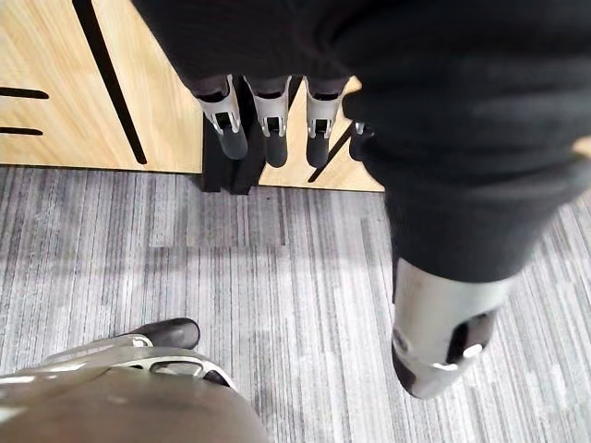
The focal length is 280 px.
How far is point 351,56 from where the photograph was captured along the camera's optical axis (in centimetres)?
6.5

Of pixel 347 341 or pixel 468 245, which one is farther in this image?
pixel 347 341

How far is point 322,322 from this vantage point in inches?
26.71

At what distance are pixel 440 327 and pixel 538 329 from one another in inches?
43.02

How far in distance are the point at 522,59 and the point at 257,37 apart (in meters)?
0.066

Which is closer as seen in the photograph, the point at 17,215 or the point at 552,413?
the point at 17,215

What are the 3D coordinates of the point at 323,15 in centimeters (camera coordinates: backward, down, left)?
(-6.2, -4.8, -0.5)

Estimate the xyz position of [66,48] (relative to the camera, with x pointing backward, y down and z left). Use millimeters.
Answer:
(-325, -213, 279)

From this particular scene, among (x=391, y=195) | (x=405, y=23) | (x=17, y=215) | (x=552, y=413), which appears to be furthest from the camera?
(x=552, y=413)

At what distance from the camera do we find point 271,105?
16.8 centimetres

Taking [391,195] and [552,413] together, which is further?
[552,413]

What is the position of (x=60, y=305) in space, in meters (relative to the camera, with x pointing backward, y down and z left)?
(-0.538, 0.145, 0.468)

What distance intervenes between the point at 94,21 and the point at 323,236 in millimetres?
582

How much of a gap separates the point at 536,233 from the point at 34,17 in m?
0.460

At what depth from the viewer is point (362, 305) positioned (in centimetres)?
72.2

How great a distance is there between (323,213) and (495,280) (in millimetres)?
698

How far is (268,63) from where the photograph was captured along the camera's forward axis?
0.308ft

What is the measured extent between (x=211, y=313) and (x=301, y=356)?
22.8 centimetres

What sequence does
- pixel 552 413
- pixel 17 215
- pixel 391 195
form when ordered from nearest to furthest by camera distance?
pixel 391 195 → pixel 17 215 → pixel 552 413

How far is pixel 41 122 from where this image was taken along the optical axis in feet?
1.444

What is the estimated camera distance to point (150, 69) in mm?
365

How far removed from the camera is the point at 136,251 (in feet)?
1.985

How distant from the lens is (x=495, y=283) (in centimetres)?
7.2
